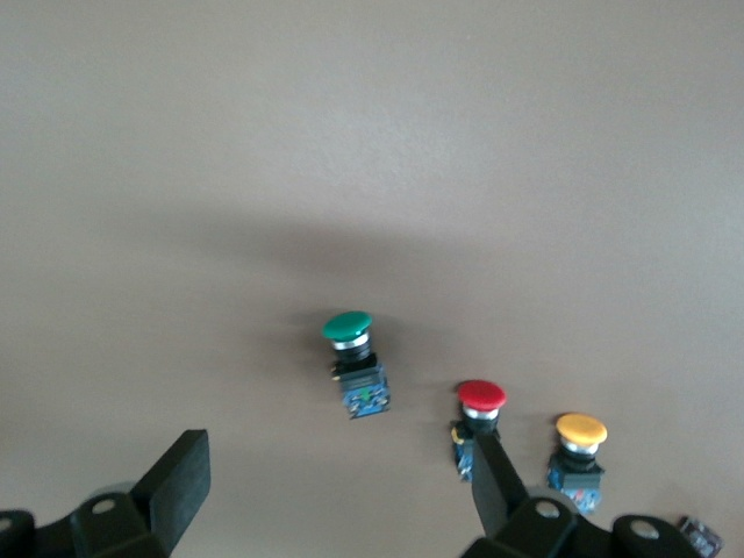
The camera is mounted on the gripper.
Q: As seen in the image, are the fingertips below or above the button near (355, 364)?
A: below
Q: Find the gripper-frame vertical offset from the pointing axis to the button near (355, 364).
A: down 28 millimetres
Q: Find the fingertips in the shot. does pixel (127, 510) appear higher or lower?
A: lower
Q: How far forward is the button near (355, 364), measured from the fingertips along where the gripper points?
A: 188 millimetres
